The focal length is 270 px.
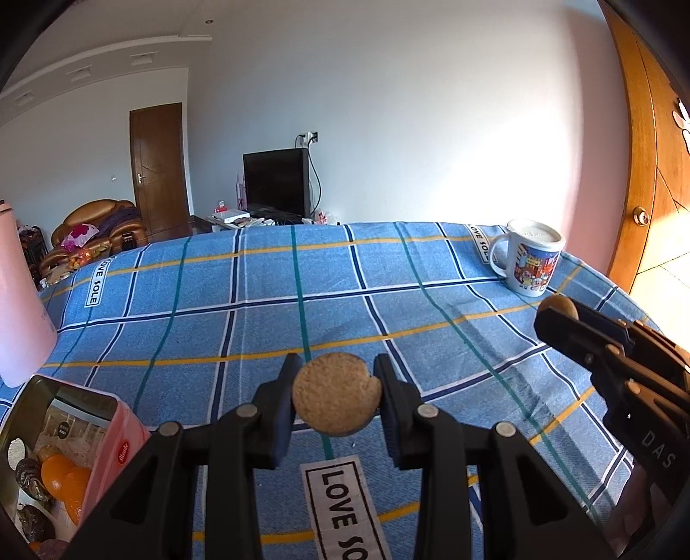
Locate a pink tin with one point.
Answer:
(116, 454)

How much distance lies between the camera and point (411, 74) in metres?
0.893

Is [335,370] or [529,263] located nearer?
[335,370]

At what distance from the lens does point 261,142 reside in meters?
1.864

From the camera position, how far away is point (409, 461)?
65mm

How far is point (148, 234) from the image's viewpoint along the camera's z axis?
3.284 meters

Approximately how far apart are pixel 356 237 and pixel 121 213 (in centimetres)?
352.2

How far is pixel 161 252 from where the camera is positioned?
12.18 inches

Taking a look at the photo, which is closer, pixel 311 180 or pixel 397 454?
pixel 397 454

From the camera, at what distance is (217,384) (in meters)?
0.194

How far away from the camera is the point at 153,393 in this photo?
0.571ft

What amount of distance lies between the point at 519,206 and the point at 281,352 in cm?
110.3

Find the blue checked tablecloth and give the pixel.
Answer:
[258, 310]

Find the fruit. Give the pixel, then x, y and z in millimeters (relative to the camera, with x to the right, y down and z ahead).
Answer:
(559, 305), at (117, 5, 102)

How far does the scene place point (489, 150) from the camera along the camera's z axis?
33.33 inches

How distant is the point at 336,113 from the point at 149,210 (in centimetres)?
346.4

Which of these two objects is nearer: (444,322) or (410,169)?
(444,322)

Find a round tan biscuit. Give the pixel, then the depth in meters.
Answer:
(334, 392), 0.092 meters

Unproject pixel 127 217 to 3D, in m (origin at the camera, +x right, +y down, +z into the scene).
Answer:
(-2.563, -0.945, 2.369)

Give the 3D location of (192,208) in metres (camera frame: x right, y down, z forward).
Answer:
(-2.396, -1.430, 3.712)

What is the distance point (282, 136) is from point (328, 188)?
0.627m
